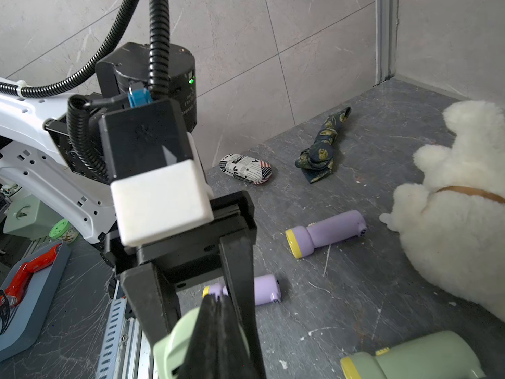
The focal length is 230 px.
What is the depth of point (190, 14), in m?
0.552
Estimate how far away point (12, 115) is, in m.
0.242
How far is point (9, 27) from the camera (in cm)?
51.2
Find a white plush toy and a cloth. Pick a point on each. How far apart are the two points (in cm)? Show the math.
White plush toy: pixel (468, 219), depth ≈ 24.1 cm
Cloth: pixel (315, 159), depth ≈ 49.2 cm
Offset across the image ≈ 9.2 cm
Depth offset = 49.2 − 24.1 = 25.1 cm
Distance = √(offset across the image² + depth offset²) = √(9.2² + 25.1²) = 26.7 cm
